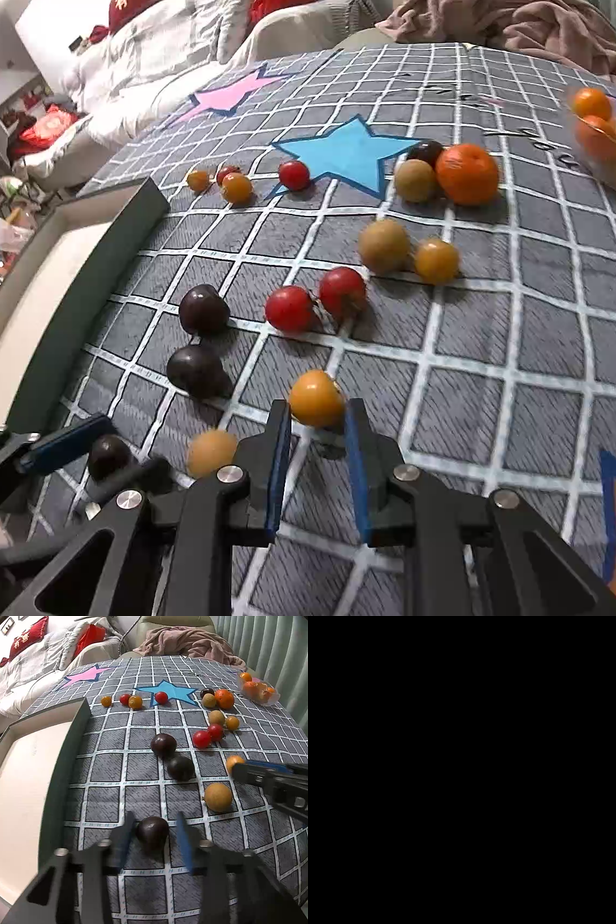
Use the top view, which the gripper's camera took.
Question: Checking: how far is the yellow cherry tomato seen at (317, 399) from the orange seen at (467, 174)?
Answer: approx 14.3 cm

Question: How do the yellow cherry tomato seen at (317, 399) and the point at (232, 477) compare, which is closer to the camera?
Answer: The point at (232, 477) is in front.

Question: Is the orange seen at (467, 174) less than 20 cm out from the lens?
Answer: Yep

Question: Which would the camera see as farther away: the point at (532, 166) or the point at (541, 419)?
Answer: The point at (532, 166), it's more distant.

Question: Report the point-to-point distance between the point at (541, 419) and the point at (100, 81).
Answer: It's about 278.1 cm.

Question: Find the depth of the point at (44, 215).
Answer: 213.5 cm.

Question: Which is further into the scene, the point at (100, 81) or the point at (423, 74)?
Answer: The point at (100, 81) is further away.

